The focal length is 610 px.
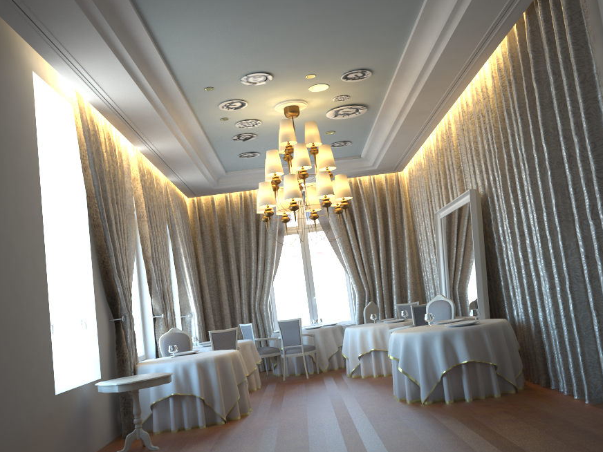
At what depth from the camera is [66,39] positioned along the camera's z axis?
226 inches

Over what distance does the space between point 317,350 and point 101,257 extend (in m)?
5.58

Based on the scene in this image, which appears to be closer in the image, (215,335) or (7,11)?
(7,11)

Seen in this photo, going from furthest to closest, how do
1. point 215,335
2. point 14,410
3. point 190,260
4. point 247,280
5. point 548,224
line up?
point 247,280, point 190,260, point 215,335, point 548,224, point 14,410

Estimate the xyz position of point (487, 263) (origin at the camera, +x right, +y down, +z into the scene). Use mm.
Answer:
(2706, 549, 8959)

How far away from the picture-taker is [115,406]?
765 centimetres

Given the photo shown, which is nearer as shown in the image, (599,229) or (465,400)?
(599,229)

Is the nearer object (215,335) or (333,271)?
(215,335)

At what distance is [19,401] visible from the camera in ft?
16.9

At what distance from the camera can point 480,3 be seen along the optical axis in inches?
241

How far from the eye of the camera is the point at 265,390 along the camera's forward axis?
10292mm

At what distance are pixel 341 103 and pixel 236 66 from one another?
239 cm

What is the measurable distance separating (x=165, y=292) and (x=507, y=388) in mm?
5683

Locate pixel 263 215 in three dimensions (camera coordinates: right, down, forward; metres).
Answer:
(-0.56, -0.16, 9.16)

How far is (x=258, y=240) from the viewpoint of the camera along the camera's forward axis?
45.5 ft

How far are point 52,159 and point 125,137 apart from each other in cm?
151

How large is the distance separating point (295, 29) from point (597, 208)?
3.60 meters

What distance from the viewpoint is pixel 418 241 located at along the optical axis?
13.6 metres

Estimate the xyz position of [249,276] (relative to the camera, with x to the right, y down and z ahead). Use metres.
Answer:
(-1.17, 1.13, 13.87)

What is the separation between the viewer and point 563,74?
5922mm

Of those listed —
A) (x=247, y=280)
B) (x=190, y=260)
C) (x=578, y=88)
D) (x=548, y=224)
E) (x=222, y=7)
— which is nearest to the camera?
(x=578, y=88)

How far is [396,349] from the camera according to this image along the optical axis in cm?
773

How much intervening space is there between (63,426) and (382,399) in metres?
3.88
